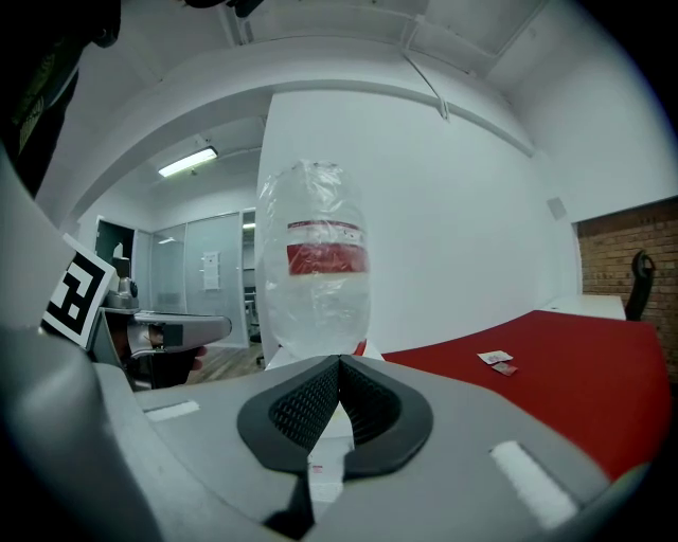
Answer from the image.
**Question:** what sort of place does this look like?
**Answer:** it looks like an indoor office with white walls and glass partitions.

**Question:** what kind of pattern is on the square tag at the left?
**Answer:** black and white blocky marker

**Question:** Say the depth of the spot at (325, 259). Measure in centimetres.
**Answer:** approximately 27.6 cm

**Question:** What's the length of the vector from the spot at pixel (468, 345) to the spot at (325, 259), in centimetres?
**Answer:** approximately 65.7 cm

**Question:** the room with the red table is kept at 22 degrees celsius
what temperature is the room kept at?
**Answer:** 22 degrees celsius

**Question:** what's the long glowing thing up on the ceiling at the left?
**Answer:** a ceiling light

